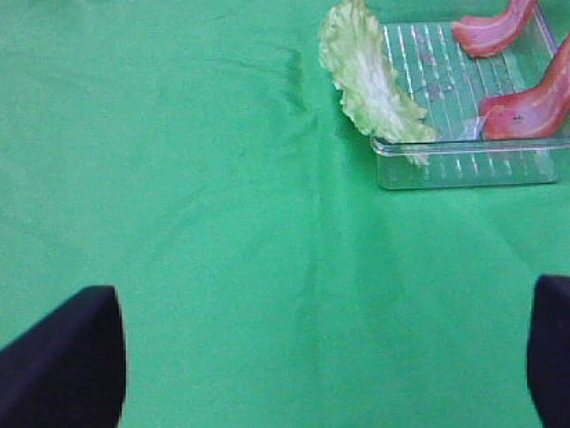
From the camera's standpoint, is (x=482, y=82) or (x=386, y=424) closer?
(x=386, y=424)

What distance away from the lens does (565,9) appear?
0.55 m

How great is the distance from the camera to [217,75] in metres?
0.52

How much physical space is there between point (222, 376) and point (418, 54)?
0.949 feet

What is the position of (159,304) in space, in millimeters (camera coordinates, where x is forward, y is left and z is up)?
(409, 72, -51)

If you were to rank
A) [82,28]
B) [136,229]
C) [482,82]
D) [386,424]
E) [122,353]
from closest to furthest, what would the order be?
1. [122,353]
2. [386,424]
3. [136,229]
4. [482,82]
5. [82,28]

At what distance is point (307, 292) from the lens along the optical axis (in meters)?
0.41

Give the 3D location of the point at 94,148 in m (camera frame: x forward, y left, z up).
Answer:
(0.483, 0.132, 0.046)

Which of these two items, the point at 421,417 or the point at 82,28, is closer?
the point at 421,417

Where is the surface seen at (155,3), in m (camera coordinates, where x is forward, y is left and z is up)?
(0.578, 0.111, 0.180)

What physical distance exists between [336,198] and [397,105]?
0.08 meters

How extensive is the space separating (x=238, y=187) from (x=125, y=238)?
7.8 cm

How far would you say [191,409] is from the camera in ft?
1.22

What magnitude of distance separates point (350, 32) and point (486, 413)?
23.5 cm

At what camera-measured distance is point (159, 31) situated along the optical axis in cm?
55.7

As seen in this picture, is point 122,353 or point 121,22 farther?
point 121,22

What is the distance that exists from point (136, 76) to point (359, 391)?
29.4cm

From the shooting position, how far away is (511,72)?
50.4 centimetres

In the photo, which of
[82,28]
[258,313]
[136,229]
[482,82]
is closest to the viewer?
[258,313]

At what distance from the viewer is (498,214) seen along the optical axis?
1.415 feet

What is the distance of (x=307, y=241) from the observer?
1.401 ft

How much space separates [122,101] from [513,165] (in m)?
0.28

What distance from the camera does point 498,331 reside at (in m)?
0.39
